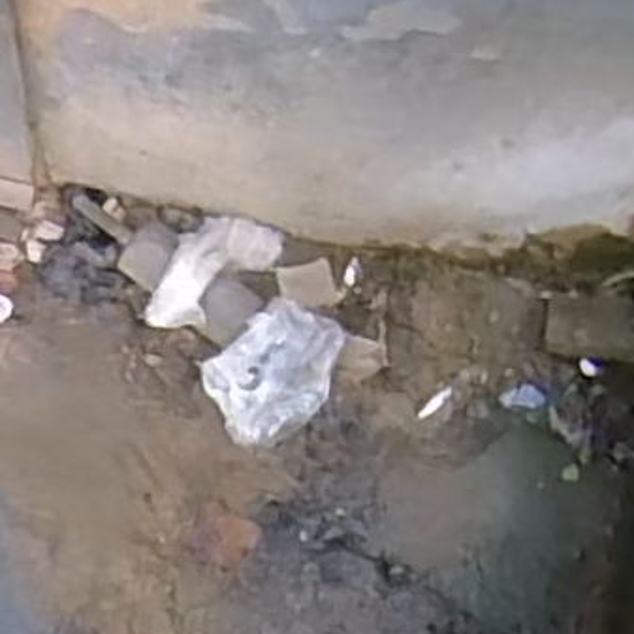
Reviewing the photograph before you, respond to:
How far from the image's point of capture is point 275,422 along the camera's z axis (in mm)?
1389

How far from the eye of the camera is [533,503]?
138.7 centimetres

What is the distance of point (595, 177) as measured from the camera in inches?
48.51

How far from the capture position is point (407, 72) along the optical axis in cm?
113.7

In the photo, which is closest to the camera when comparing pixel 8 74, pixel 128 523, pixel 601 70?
pixel 601 70

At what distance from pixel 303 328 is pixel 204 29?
1.278 ft

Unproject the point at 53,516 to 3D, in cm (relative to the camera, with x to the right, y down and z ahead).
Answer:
(-30.9, 23.3, 129.4)

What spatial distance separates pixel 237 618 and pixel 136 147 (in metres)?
0.56

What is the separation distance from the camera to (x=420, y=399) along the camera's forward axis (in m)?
1.41

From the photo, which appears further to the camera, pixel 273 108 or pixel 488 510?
pixel 488 510

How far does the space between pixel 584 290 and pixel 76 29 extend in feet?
2.18

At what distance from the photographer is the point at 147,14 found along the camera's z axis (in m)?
1.14

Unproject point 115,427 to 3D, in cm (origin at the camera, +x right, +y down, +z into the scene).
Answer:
(-24.4, 13.4, 135.5)

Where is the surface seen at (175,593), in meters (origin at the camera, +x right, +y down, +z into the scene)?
(-0.166, 0.327, 1.308)

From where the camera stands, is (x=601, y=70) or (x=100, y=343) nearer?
(x=601, y=70)

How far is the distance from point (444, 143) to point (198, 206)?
14.49 inches

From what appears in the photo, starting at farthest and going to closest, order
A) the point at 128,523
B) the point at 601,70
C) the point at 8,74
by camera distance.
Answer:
the point at 128,523 → the point at 8,74 → the point at 601,70

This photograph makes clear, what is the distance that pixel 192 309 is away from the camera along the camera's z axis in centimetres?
135.3

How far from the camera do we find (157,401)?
1.37 metres

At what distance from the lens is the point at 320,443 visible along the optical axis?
4.596ft

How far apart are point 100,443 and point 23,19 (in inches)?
19.24

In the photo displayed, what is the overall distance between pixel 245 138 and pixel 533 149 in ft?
1.02

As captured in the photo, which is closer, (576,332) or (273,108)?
(273,108)
